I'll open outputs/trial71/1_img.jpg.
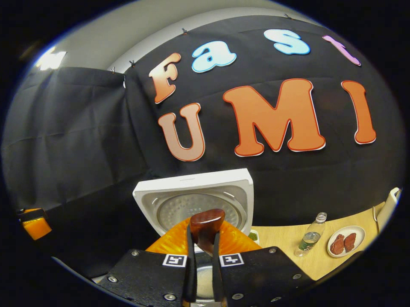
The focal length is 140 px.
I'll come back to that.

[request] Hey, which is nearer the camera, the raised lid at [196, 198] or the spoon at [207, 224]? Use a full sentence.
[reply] Comparing the raised lid at [196, 198] and the spoon at [207, 224], the smaller distance from the camera belongs to the spoon.
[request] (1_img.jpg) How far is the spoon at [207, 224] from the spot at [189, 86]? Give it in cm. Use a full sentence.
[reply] Measured in 3D, the distance from the spoon at [207, 224] to the spot at [189, 86] is 67.7 centimeters.
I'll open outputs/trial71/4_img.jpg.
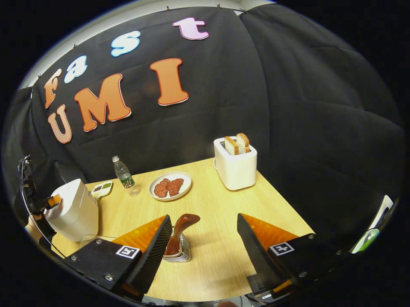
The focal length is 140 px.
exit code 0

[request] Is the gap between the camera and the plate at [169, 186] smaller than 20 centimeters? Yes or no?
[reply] No
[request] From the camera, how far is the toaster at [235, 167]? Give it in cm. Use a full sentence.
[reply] From the viewpoint of this photo, the toaster at [235, 167] is 42.9 centimeters away.
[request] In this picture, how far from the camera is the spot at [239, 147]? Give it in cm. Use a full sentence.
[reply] From where the picture was taken, the spot at [239, 147] is about 44.6 centimeters away.
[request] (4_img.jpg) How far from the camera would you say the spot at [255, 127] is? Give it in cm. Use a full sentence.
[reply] The distance between the camera and the spot at [255, 127] comes out to 74.7 centimeters.
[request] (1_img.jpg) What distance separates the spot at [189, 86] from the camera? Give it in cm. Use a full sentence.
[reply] Seen from the camera, the spot at [189, 86] lies at a depth of 60.3 centimeters.
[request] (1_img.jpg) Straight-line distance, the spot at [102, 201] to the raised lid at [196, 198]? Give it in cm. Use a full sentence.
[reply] The spot at [102, 201] and the raised lid at [196, 198] are 63.4 centimeters apart.
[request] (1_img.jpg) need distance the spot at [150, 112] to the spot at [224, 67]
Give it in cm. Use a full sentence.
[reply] From the spot at [150, 112] to the spot at [224, 67] it is 53.8 centimeters.
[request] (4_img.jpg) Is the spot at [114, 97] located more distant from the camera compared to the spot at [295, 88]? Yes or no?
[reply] Yes
